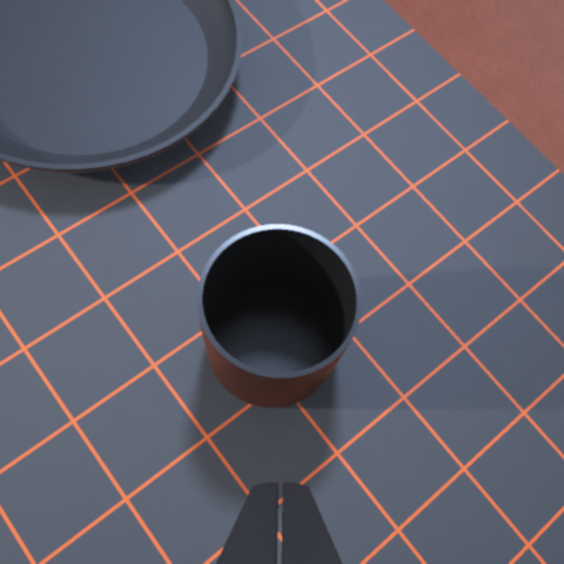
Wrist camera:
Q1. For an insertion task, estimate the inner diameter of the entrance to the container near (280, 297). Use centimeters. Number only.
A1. 4.8

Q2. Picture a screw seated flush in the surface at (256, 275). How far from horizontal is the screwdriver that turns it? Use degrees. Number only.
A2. 2

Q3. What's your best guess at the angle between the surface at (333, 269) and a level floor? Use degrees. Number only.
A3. 89

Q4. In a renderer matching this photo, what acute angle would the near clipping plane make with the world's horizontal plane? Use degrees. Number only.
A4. 23

